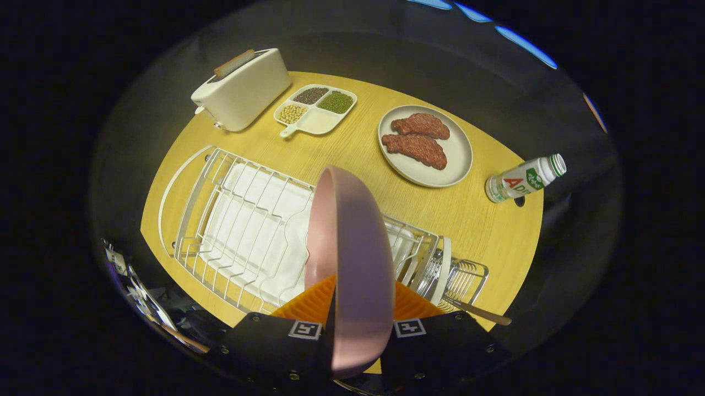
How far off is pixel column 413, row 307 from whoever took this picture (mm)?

81 millimeters.

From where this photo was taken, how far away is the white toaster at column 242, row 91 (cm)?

23.1 centimeters.

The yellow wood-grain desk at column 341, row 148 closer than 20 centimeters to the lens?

No.

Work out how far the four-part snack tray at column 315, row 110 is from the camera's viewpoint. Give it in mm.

330 millimeters.

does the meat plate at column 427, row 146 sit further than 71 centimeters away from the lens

No.

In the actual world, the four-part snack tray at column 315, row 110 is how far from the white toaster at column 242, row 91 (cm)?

17.5 centimeters.

